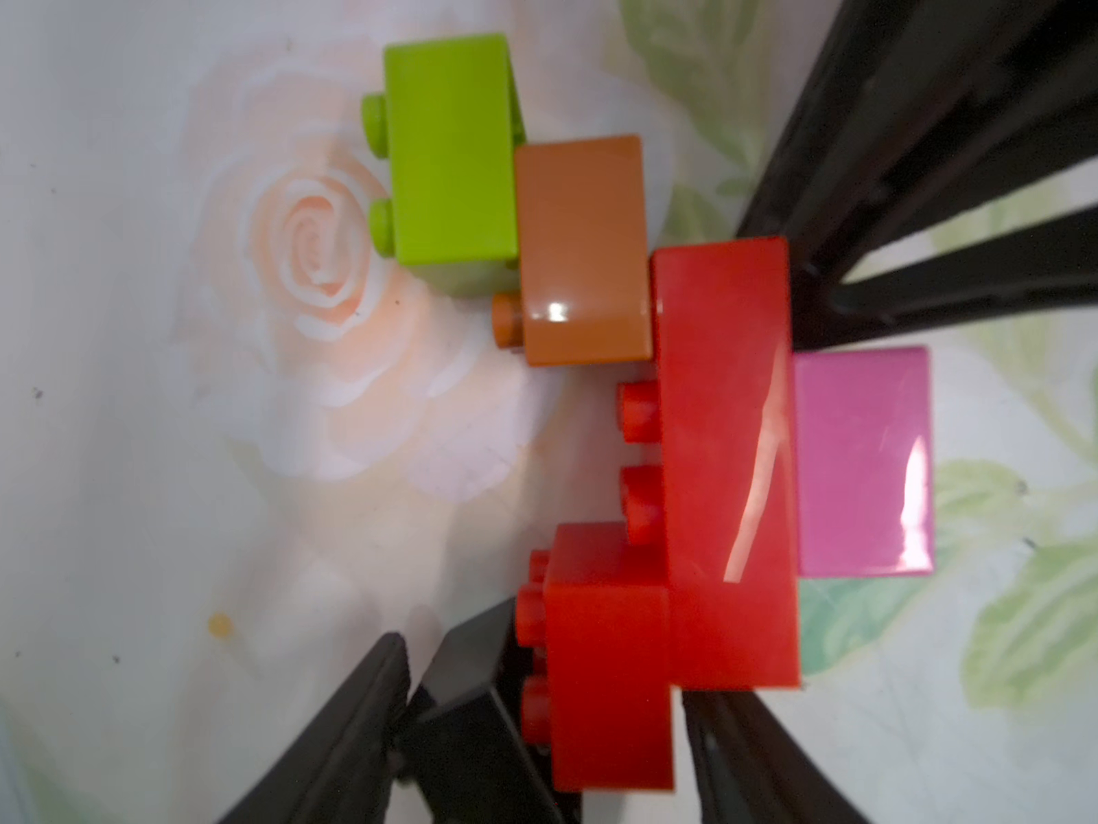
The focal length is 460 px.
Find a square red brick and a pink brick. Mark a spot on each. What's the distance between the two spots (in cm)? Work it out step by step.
Square red brick: at (606, 657), depth: about 7.1 cm
Pink brick: at (863, 459), depth: about 7.1 cm
Difference in the image plane: about 4.9 cm
Depth difference = 7.1 - 7.1 = 0.0 cm
Distance = sqrt(difference in the image plane^2 + depth difference^2) = sqrt(4.9^2 + 0.0^2) = 4.9 cm
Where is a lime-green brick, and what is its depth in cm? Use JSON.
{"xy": [448, 156], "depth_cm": 7.8}
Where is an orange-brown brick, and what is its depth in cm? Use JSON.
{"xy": [580, 248], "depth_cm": 7.5}
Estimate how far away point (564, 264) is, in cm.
7.6
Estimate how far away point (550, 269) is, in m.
0.08
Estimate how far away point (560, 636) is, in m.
0.07
